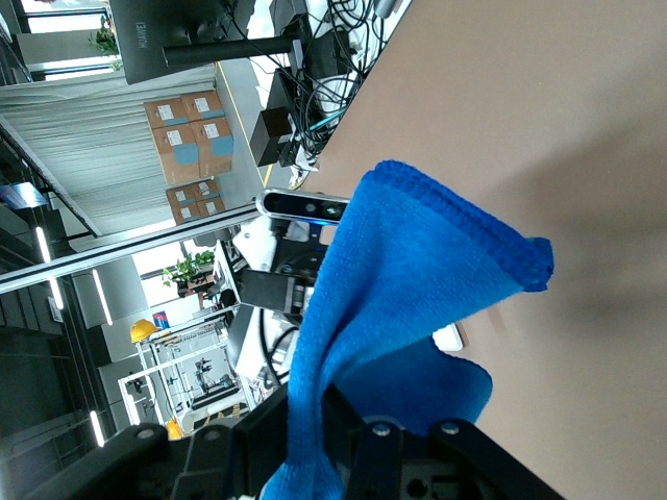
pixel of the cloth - [417, 271]
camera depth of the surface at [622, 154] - 16.0 inches
